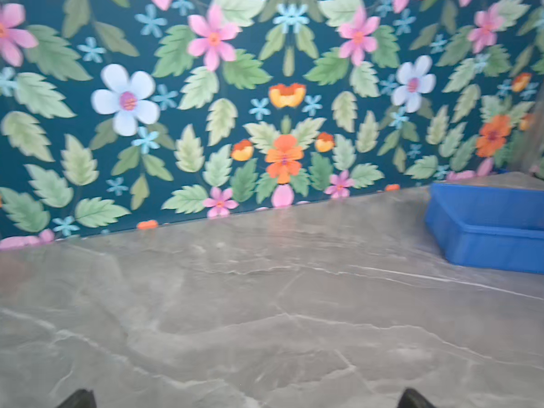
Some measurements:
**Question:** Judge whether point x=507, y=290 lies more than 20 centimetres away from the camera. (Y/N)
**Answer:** Y

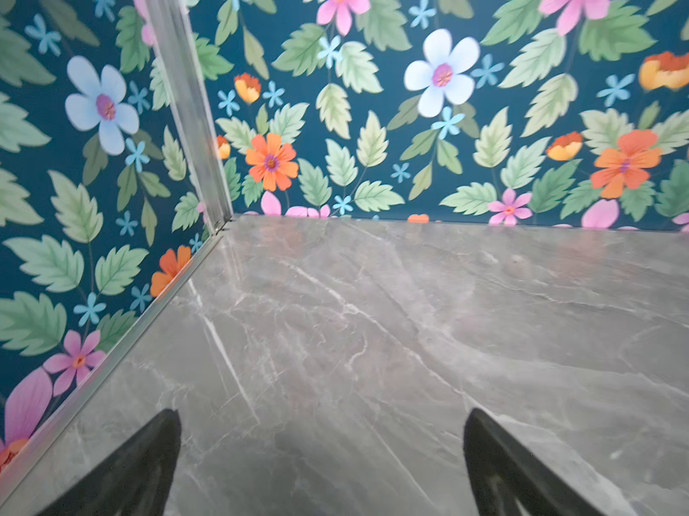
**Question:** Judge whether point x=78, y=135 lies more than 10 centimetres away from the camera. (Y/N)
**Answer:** Y

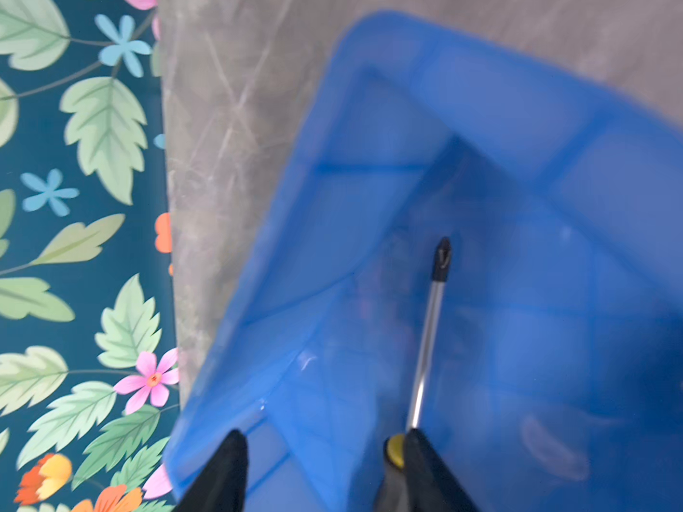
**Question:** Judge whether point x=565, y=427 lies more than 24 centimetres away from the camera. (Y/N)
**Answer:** N

